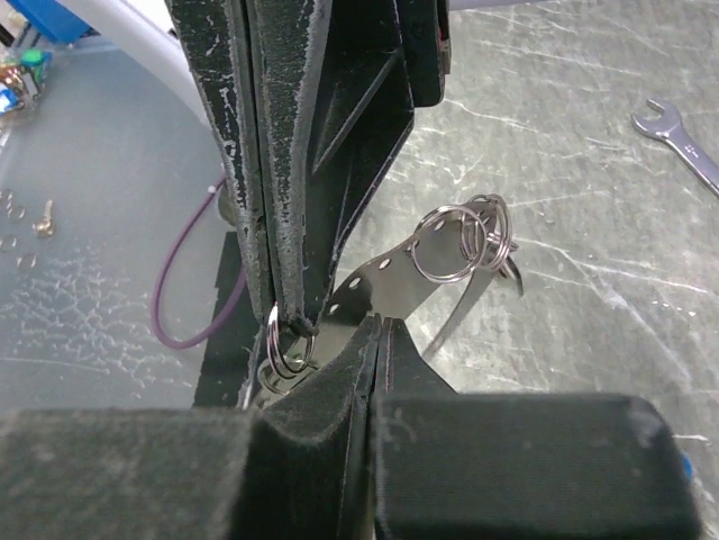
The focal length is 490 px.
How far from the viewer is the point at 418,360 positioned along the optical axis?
0.105 m

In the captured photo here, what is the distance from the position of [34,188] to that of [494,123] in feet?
1.907

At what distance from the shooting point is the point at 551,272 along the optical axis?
1.428 ft

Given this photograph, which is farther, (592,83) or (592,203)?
(592,83)

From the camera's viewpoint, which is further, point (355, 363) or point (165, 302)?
point (165, 302)

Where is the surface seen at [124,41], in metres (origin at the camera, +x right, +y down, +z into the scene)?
(-0.176, -0.171, 0.379)

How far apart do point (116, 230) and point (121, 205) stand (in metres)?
0.034

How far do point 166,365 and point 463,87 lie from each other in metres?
0.436

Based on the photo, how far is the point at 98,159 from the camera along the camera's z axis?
650 millimetres

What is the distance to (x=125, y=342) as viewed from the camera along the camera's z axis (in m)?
0.523

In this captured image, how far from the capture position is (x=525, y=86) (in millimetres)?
530

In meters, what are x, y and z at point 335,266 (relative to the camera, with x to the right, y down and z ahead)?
(-0.006, -0.001, 0.128)

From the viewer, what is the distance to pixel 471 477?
0.099 feet

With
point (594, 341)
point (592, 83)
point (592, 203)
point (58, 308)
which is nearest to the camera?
point (594, 341)

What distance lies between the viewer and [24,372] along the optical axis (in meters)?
0.540

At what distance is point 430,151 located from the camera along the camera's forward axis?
0.526 m

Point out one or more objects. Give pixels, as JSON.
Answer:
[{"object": "keyring", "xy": [417, 258]}, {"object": "small split ring", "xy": [288, 347]}]

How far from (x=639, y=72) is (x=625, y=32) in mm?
63
